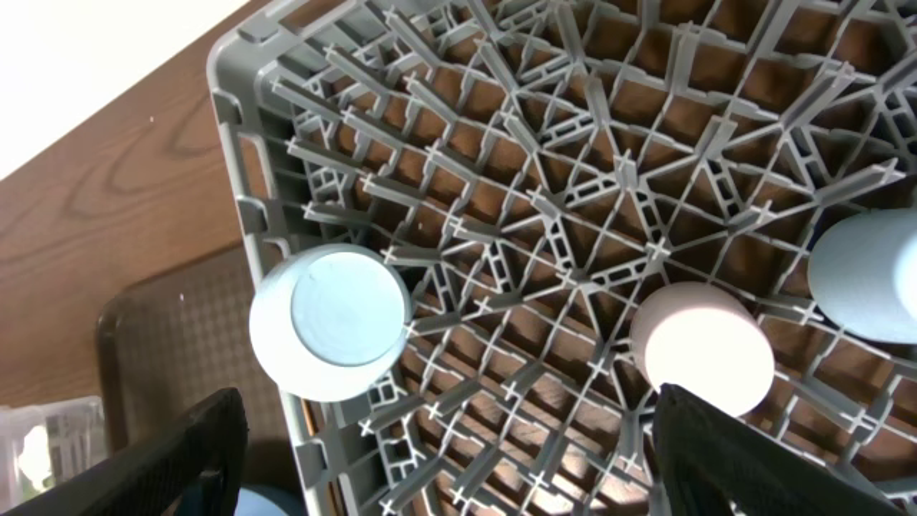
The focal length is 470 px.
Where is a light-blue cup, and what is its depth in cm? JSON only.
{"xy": [864, 252], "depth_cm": 22.8}
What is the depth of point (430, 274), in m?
0.387
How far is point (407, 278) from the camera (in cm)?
39.8
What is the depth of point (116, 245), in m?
0.558
